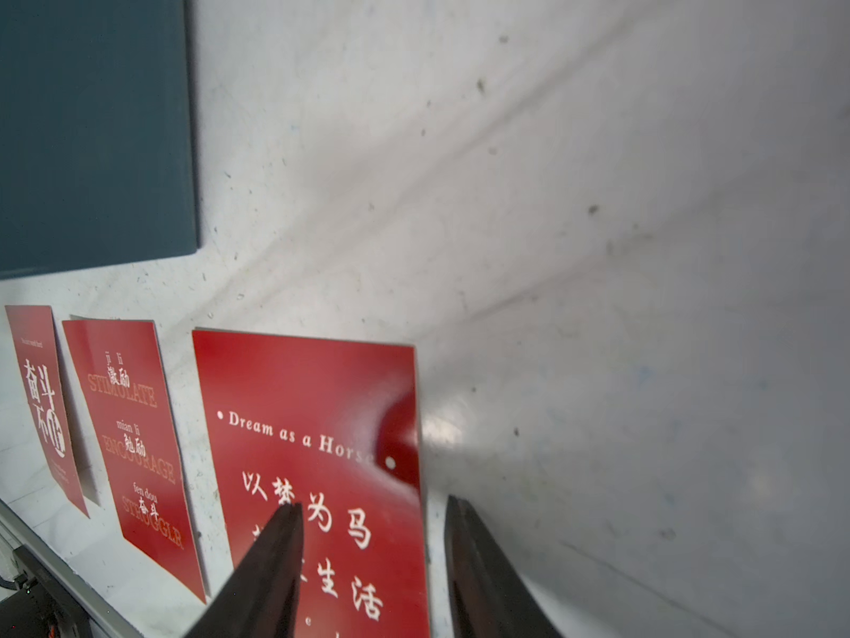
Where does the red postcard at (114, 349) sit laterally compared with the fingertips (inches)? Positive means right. -5.4
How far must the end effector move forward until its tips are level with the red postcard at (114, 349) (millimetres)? 97
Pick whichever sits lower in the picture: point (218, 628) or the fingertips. point (218, 628)
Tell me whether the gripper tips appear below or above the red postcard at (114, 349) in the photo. below
